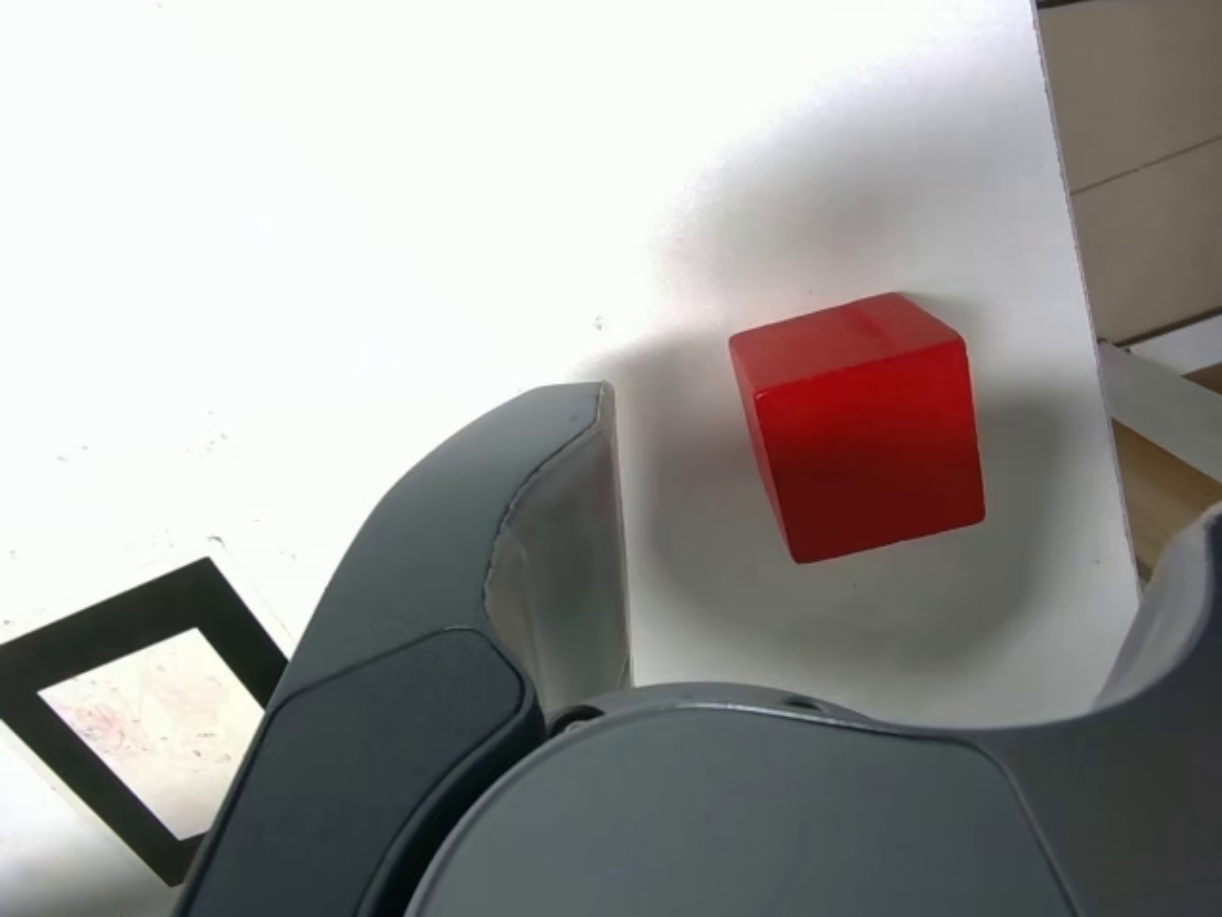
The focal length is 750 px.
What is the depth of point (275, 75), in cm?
15.6
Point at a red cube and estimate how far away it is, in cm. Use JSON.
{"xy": [871, 430], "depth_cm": 14.1}
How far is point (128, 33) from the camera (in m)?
0.154
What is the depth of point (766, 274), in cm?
17.0
